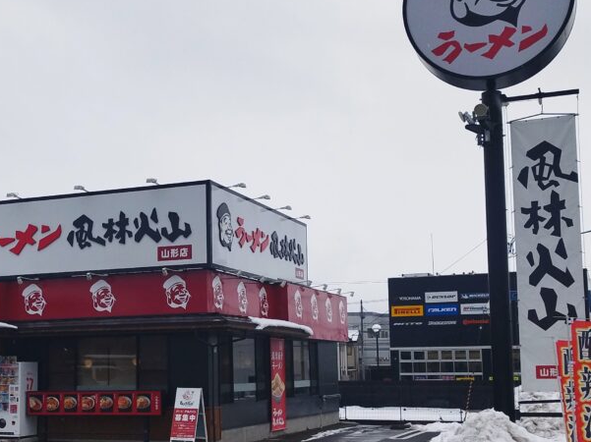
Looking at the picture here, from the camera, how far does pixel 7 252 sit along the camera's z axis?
2235 cm

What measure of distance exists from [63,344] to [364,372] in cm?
3794

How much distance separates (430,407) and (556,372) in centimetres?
2178

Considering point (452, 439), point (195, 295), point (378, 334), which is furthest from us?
point (378, 334)

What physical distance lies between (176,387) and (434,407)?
59.1 feet

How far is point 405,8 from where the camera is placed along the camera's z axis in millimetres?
14741

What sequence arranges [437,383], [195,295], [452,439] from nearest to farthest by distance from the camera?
[452,439], [195,295], [437,383]

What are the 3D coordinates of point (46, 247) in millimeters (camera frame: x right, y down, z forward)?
(-6663, 695, 21962)

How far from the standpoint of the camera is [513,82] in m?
14.3

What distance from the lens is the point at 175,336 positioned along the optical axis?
20.3 m

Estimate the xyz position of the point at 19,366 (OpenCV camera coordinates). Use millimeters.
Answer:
(-6927, 3667, 20337)

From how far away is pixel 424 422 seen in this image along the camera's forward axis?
30.0 m

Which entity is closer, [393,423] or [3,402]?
[3,402]

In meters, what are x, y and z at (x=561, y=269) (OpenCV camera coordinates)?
(4.24, 0.81, 14.16)

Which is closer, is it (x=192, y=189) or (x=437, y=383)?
(x=192, y=189)

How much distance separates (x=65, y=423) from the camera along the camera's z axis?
2077cm

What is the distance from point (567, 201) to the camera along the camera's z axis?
46.2ft

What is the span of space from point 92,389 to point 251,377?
173 inches

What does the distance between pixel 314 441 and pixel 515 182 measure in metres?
11.0

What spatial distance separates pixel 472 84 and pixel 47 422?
13496 millimetres

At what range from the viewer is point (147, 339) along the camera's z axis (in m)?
20.5

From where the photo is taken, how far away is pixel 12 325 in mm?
20525

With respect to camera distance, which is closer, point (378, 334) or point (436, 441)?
point (436, 441)
